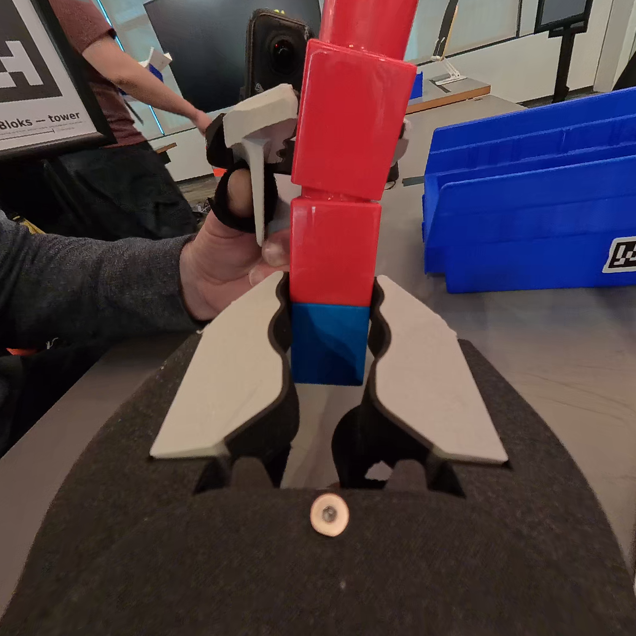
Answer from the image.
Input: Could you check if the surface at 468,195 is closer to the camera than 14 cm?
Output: no
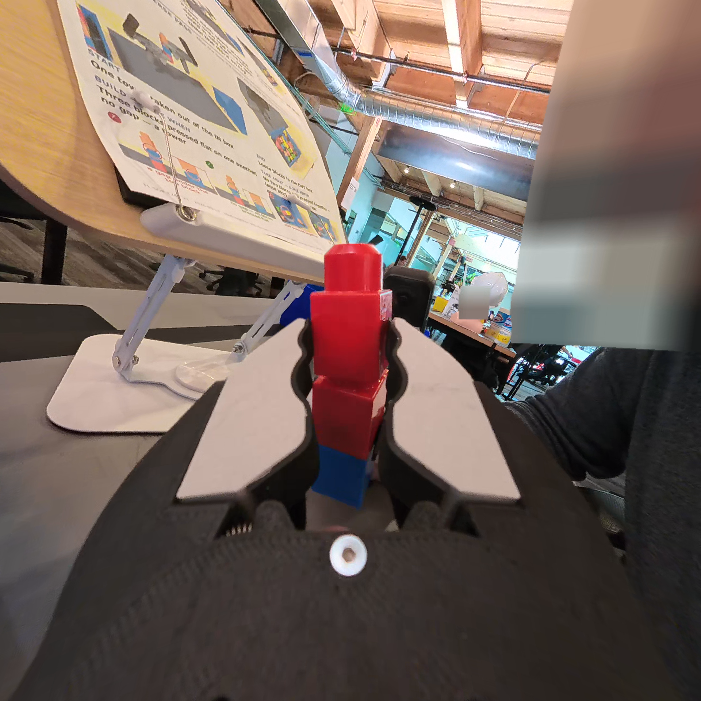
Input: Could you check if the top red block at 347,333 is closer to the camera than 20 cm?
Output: yes
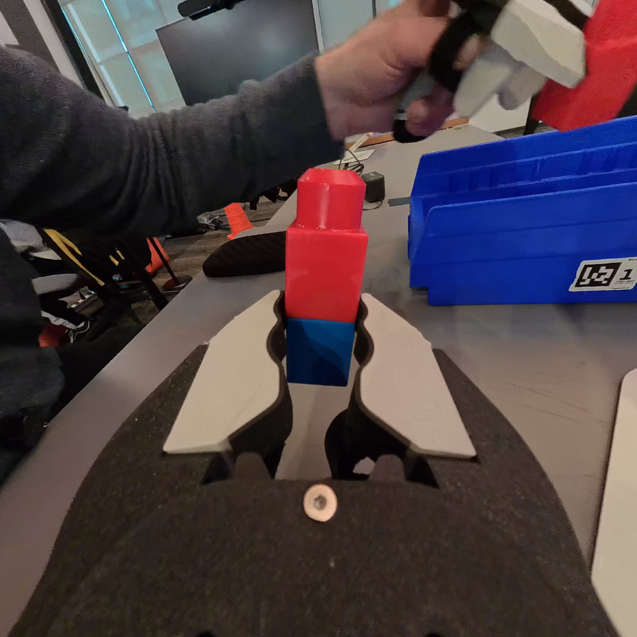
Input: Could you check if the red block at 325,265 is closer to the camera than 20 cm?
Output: yes
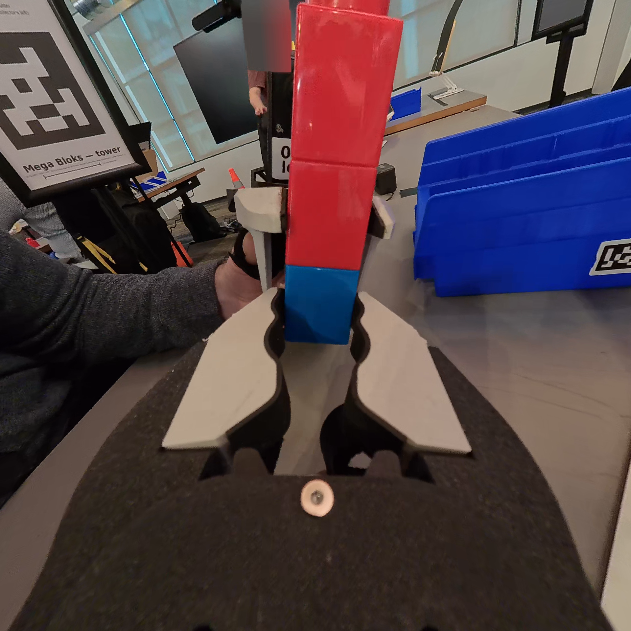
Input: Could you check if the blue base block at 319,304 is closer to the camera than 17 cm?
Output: yes
